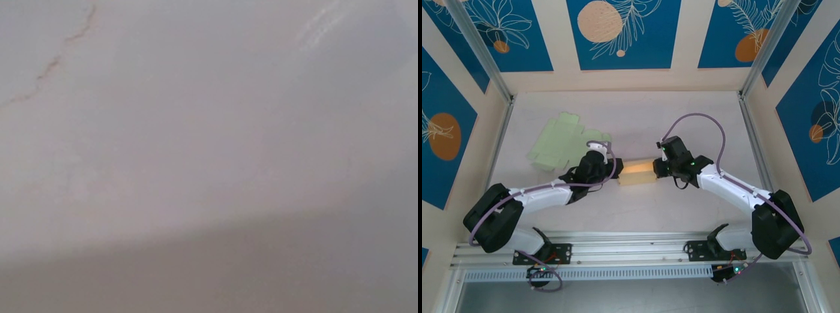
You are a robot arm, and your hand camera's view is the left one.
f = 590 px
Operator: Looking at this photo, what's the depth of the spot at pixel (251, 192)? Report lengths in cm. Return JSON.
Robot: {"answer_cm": 29.1}
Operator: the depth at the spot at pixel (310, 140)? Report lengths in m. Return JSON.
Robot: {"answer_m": 0.341}
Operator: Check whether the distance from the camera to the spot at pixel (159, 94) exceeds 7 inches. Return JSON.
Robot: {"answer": true}
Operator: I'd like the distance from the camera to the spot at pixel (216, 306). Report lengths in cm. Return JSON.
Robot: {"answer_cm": 24.4}
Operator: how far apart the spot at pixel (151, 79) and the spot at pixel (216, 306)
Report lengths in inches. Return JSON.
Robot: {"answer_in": 4.5}
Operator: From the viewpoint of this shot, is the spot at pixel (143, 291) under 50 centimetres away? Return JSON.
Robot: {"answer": true}
